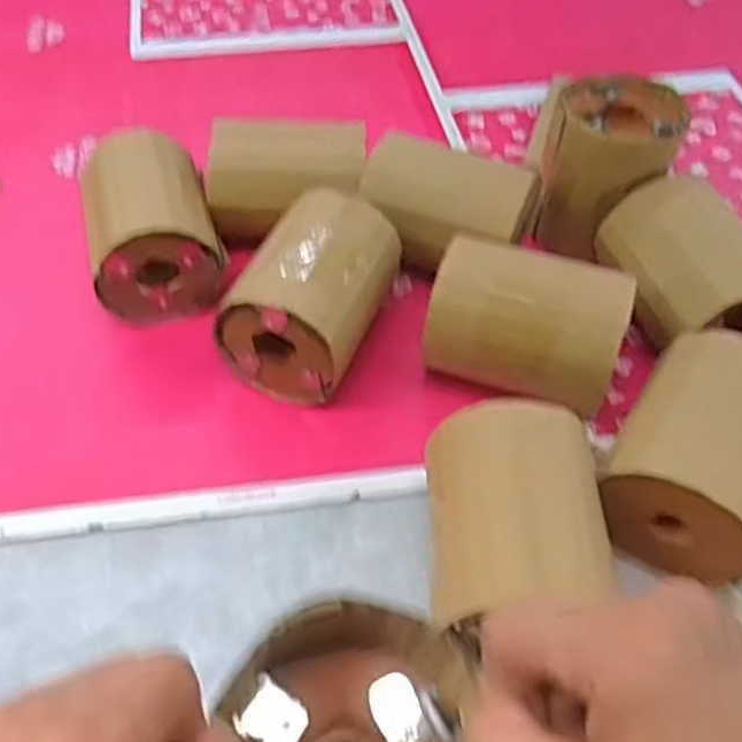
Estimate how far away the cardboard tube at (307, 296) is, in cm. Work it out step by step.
Opposite edges: (358, 196), (257, 390)
Physical size ~ 14.0 cm
Size in pixels = sqrt((358 - 257)**2 + (390 - 196)**2) = 219 px
Focal length ~ 790 px
Distance from the camera = focal length * physical size / size in pixels = 790 * 14.0 / 219 = 50.5 cm
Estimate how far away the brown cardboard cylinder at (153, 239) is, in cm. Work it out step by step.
Opposite edges: (147, 129), (147, 324)
Physical size ~ 13.7 cm
Size in pixels = 324 - 129 = 195 px
Distance from the camera = focal length * physical size / size in pixels = 790 * 13.7 / 195 = 55.5 cm
